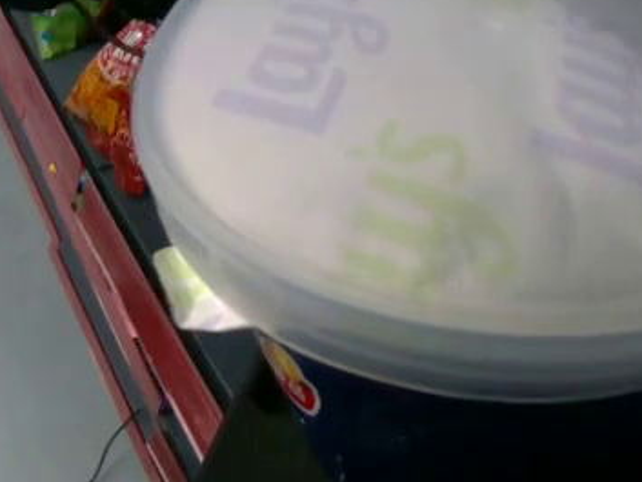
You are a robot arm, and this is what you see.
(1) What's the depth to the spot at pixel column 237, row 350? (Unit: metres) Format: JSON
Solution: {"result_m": 0.431}
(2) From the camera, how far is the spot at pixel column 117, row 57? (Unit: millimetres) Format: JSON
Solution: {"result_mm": 549}
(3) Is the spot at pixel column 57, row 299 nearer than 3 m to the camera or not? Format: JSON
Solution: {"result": true}
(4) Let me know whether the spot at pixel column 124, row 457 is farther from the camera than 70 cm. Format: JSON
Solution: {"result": true}
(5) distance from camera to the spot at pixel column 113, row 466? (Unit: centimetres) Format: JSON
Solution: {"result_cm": 130.1}
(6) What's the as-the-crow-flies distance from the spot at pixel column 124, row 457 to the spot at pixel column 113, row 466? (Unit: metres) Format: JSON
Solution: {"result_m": 0.027}
